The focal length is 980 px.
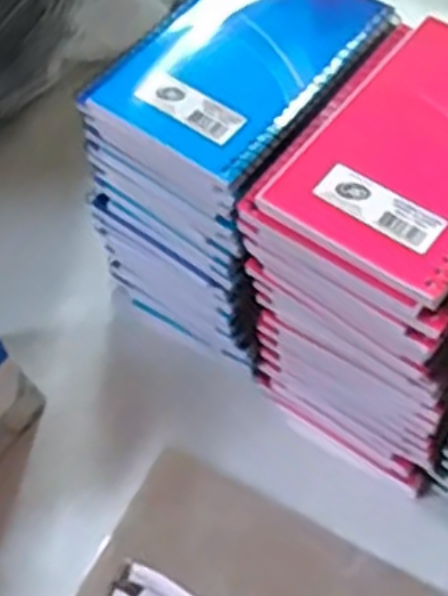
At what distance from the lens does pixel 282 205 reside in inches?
15.23

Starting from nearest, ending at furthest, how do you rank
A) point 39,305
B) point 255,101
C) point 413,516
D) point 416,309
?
point 416,309 < point 255,101 < point 413,516 < point 39,305

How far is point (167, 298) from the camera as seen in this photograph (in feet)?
1.791

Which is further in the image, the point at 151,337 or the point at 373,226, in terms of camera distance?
the point at 151,337

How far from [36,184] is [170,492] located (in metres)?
0.221

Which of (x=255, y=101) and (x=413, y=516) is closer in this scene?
(x=255, y=101)

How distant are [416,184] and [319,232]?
4.4cm

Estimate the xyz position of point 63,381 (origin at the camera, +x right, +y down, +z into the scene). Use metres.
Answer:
(-0.088, 0.045, 0.543)

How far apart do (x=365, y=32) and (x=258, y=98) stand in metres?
0.064

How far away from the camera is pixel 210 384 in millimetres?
534

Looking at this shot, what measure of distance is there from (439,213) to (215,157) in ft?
0.323

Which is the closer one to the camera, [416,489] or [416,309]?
[416,309]

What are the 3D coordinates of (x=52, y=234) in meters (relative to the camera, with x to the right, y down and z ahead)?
(-0.106, -0.040, 0.602)

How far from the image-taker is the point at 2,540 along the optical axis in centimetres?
50.3

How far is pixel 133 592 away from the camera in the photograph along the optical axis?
1.174ft

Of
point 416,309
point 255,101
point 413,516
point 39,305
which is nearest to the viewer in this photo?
point 416,309

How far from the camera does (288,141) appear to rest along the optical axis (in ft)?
1.371

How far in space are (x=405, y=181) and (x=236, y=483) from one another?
0.650 feet

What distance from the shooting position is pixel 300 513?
1.668 ft

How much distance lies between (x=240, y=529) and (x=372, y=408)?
9.3 centimetres

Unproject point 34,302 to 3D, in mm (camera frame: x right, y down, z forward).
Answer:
(-113, 3, 585)

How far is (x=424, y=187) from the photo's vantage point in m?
0.390

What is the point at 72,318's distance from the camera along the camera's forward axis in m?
0.564
